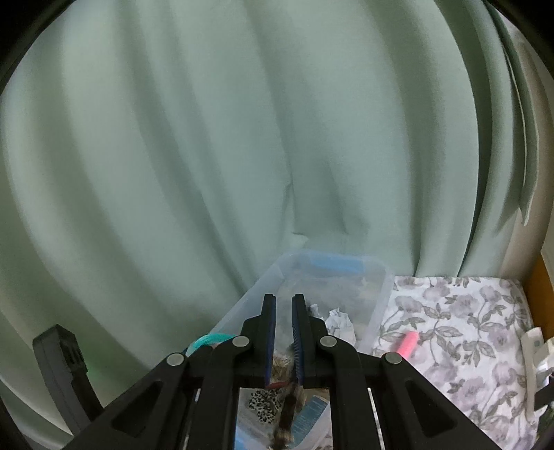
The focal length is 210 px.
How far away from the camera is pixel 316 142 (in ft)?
1.08

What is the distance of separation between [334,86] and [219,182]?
0.28 meters

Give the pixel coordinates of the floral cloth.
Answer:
(467, 329)

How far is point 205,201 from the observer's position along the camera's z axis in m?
0.42

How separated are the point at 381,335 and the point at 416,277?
167mm

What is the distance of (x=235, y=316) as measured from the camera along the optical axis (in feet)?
1.04

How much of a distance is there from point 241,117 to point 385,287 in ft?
1.23

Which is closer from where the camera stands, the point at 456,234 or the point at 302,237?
the point at 456,234

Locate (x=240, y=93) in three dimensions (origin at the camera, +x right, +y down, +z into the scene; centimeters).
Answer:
(-7.5, -27.5, 31.6)

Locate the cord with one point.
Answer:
[207, 339]

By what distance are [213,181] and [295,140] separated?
0.18 meters

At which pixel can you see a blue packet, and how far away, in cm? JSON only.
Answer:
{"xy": [307, 418], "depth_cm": 17.4}

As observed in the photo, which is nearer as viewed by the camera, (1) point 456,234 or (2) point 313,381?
(2) point 313,381

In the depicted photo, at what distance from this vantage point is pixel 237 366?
7.0 centimetres

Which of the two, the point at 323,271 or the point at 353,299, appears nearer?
the point at 323,271

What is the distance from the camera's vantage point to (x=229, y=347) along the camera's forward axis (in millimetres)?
75

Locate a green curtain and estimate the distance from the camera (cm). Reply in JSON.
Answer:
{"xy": [242, 138], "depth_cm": 36.3}

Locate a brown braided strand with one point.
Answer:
(287, 412)

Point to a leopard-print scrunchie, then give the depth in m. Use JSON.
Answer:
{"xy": [265, 403], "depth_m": 0.291}

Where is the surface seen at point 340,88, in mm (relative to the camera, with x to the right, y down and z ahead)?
(93, -242, 258)

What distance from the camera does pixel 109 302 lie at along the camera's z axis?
0.992 feet

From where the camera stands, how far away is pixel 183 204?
1.260 feet

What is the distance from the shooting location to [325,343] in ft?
0.25
